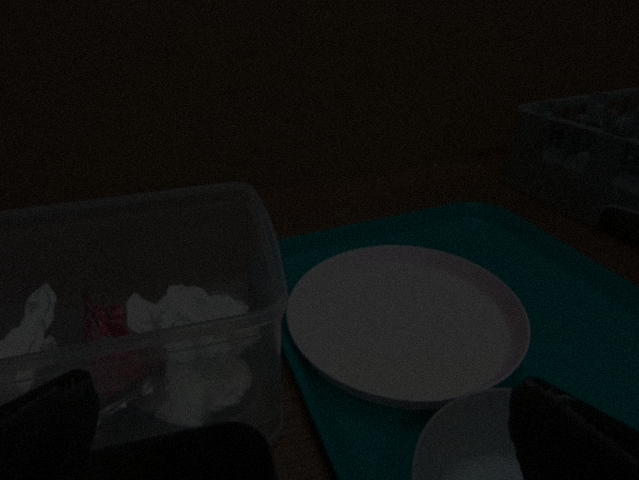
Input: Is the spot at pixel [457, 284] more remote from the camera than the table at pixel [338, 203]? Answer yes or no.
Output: no
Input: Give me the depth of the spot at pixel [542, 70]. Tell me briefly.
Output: That's 666 millimetres.
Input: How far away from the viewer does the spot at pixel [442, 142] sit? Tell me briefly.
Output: I'd say 672 millimetres.
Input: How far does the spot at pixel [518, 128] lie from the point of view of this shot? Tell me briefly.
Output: Depth: 573 millimetres.
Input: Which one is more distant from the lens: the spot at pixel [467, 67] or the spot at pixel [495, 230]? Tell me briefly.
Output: The more distant is the spot at pixel [467, 67].
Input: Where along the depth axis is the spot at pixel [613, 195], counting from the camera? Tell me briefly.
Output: 472 millimetres or so.
